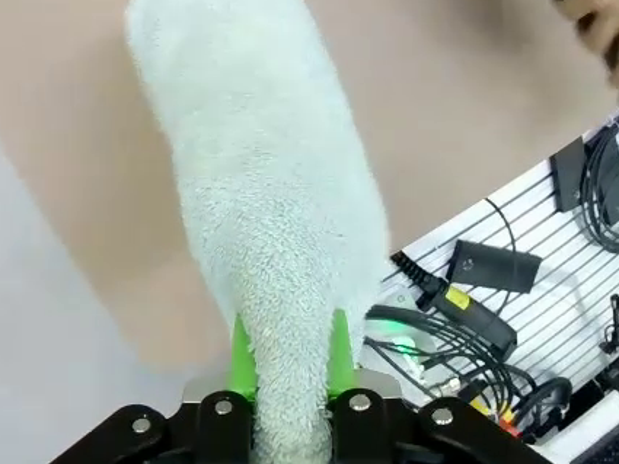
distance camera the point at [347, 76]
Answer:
47.4 centimeters.
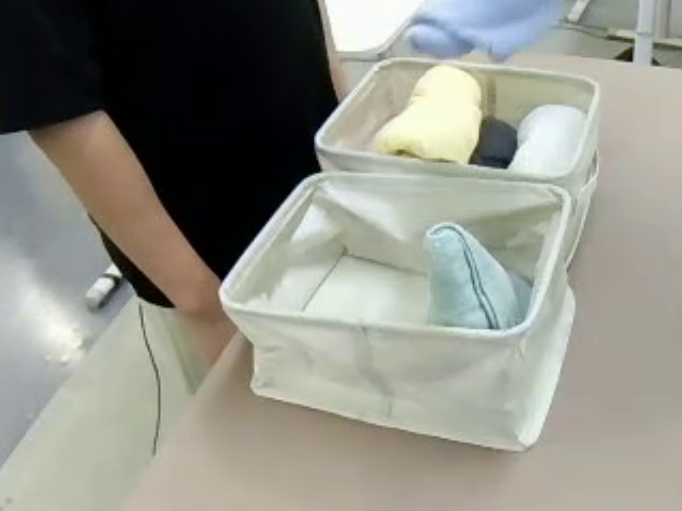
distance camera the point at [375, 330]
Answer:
60.5 centimeters.
